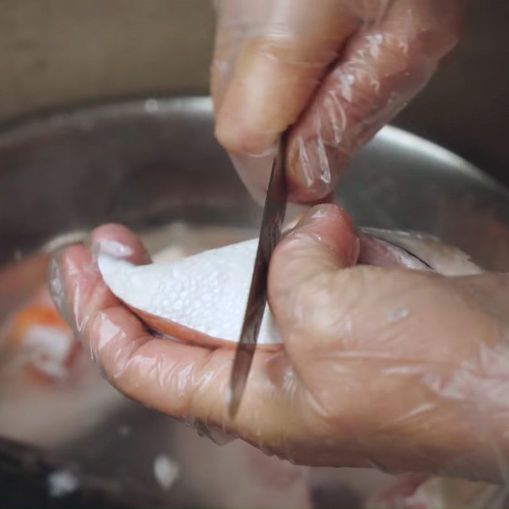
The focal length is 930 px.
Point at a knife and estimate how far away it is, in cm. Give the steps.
Location: (260, 276)
Opposite edges: (232, 416), (285, 133)
Size in pixels = √((285 - 232)² + (416 - 133)²) = 288 px
Real size ≈ 8.2 cm
Distance from the camera = focal length · real size / size in pixels = 930 · 8.2 / 288 = 26.5 cm
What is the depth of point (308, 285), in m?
0.248
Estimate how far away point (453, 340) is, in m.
0.243
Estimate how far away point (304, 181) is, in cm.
30.2
